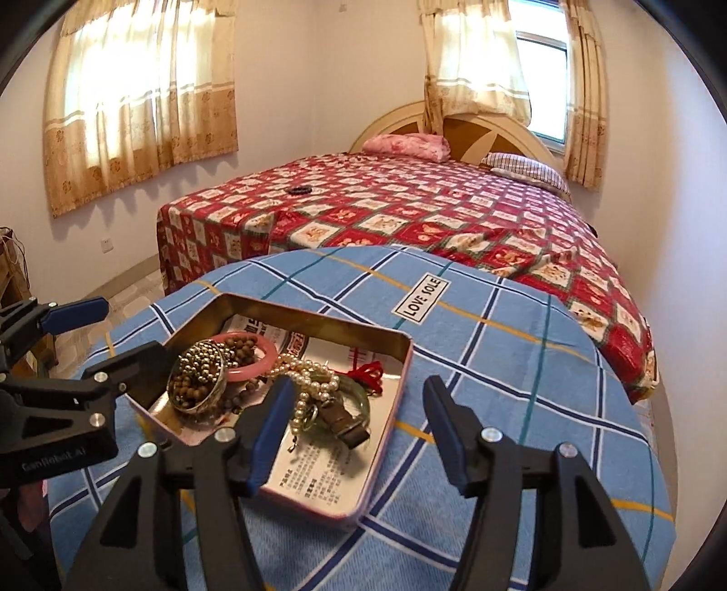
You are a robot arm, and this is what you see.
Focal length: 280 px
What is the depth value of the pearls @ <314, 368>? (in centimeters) 20.5 cm
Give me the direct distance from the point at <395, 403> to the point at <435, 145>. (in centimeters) 204.0 cm
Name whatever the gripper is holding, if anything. Nothing
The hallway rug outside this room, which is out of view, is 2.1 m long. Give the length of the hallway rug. 2.1 m
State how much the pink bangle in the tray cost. I can't tell the bangle's price from a photo.
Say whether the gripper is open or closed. Open
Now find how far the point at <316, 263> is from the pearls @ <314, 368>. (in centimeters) 20.7 cm
